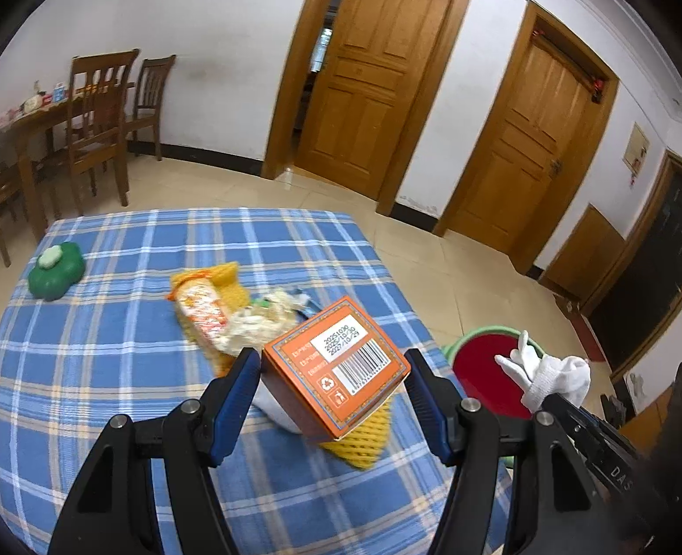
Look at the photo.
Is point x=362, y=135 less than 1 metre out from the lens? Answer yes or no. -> No.
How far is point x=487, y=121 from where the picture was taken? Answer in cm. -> 134.4 centimetres.
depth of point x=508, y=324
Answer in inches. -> 53.5 inches.
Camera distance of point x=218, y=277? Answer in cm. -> 25.1 centimetres.
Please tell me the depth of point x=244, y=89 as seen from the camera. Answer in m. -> 1.437 metres.
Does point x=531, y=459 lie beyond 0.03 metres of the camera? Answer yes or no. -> Yes.
